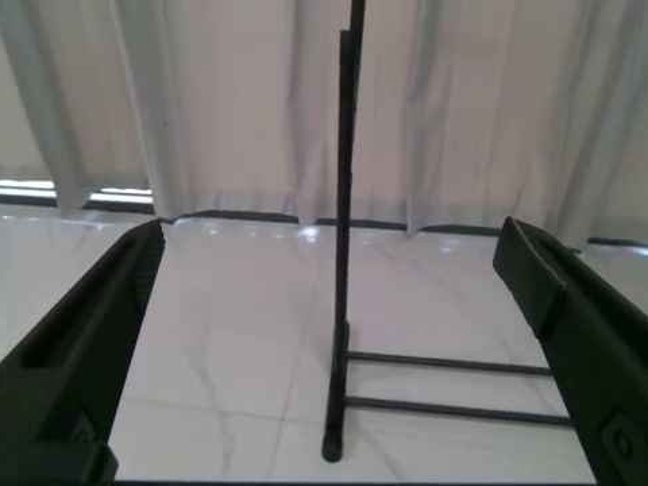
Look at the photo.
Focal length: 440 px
**Question:** For this image, is the camera closer to pixel x=239, y=351 or not, when compared with pixel x=519, y=76?
(A) No (B) Yes
**Answer:** B

**Question:** Can you tell how far pixel x=505, y=155 is from the camera?
(A) 2.9 m (B) 5.5 m (C) 1.5 m
**Answer:** C

**Question:** Looking at this photo, what's the depth of pixel x=101, y=26?
(A) 0.9 m (B) 1.3 m (C) 3.0 m (D) 2.0 m
**Answer:** B

**Question:** distance camera pixel x=123, y=259
(A) 0.2 m (B) 0.6 m (C) 0.3 m
**Answer:** A

**Question:** Please verify whether the lens is less than 0.7 m from pixel x=400, y=323.
(A) No (B) Yes
**Answer:** A

**Question:** Please estimate how far pixel x=400, y=323 lies from pixel x=101, y=26.
(A) 11.7 m (B) 1.3 m (C) 2.7 m (D) 5.6 m
**Answer:** B

**Question:** Find out if pixel x=62, y=381 is farther than 0.3 m from the camera
(A) Yes (B) No
**Answer:** B

